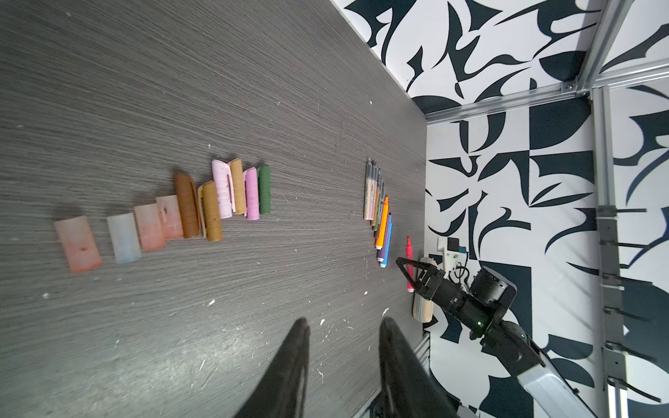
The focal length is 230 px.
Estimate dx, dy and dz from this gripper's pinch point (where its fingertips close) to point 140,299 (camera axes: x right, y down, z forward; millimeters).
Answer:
(-175, 30, 108)

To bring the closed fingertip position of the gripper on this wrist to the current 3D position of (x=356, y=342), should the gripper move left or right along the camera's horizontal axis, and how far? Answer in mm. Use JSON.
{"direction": "right", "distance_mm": 27}

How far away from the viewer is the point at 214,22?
254 millimetres

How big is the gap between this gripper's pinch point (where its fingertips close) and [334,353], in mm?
377

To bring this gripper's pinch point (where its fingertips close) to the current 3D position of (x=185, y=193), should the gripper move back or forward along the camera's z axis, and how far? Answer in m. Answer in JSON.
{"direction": "forward", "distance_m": 0.125}

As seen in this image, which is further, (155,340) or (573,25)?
(573,25)

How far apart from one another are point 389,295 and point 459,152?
0.545m

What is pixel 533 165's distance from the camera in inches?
27.77

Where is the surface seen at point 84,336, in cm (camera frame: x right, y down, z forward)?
(-19.5, 9.7, 17.7)

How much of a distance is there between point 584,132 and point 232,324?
0.931 meters

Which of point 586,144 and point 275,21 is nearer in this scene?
point 275,21

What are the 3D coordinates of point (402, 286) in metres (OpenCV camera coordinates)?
(0.167, 0.228, 0.654)

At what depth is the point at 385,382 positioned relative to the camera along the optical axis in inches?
3.24

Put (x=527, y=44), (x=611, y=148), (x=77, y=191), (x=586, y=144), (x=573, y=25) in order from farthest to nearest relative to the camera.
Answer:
(x=586, y=144) → (x=611, y=148) → (x=527, y=44) → (x=573, y=25) → (x=77, y=191)

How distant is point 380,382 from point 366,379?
7.4 centimetres

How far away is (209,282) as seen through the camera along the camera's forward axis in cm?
24.7

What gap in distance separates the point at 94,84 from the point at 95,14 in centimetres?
5.2

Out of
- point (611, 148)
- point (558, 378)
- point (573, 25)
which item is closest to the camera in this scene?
point (558, 378)

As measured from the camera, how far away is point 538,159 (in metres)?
0.700

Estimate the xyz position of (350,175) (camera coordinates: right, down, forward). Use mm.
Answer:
(14, -44, 458)

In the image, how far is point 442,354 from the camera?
80.6cm

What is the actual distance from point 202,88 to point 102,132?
0.310ft

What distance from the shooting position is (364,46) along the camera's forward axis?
506 millimetres

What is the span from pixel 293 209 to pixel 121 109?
0.203m

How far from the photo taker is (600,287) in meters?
0.585

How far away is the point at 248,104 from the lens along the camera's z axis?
0.285 meters

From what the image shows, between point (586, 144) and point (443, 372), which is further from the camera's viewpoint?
point (443, 372)
